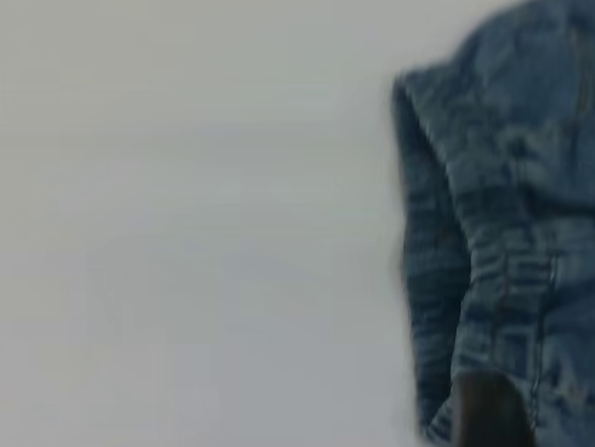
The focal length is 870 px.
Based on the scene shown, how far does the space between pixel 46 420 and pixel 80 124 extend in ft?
0.61

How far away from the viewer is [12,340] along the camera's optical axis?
1.606 ft

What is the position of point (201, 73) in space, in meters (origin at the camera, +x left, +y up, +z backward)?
(0.061, 0.097, -0.571)

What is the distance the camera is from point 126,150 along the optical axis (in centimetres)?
54.5

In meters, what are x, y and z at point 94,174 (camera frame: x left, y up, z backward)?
(0.122, 0.029, -0.538)

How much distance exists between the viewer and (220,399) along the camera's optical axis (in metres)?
0.47

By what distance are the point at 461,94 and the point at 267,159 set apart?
0.12m

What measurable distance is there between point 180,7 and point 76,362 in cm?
25.3

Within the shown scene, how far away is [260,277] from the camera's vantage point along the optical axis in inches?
19.61

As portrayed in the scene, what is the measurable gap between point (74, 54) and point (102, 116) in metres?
0.05

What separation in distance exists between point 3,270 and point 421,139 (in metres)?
0.25

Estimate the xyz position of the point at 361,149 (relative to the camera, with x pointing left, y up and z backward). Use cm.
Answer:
(-3.9, 4.6, -53.5)

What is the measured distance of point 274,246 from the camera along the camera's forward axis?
0.51m

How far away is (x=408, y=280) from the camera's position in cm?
48.2

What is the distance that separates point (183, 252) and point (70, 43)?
6.94 inches

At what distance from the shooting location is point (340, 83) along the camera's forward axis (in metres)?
0.56

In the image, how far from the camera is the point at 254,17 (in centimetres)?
59.0

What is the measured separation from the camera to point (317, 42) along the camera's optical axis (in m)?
0.58
